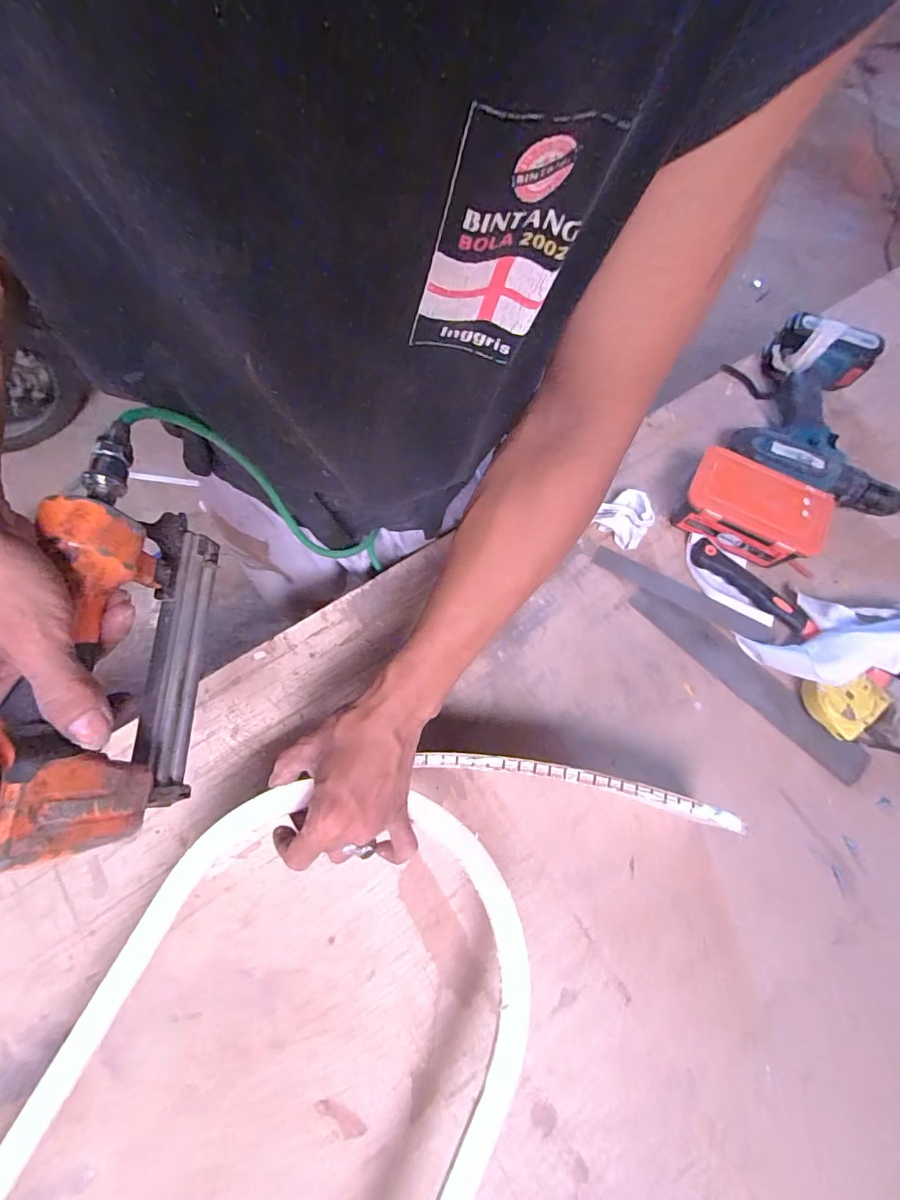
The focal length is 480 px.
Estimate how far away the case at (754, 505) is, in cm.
54.6
